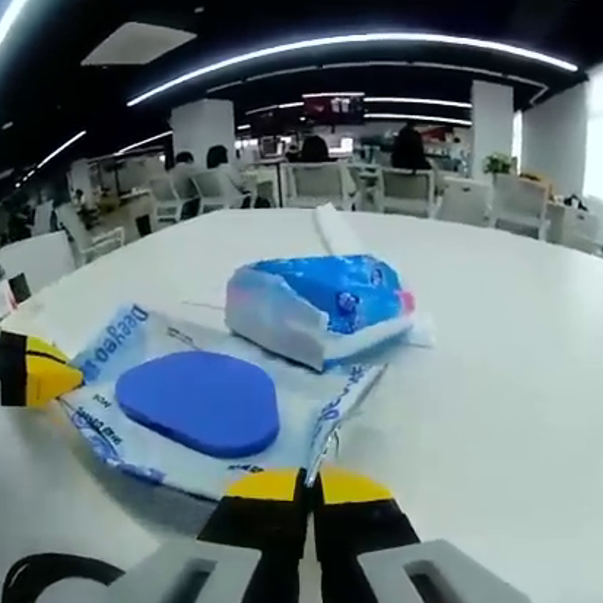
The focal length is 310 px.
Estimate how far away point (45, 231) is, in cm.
170.1
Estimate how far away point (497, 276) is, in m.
0.416
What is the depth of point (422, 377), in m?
0.240
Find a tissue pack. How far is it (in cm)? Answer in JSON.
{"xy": [323, 310], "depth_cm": 21.5}
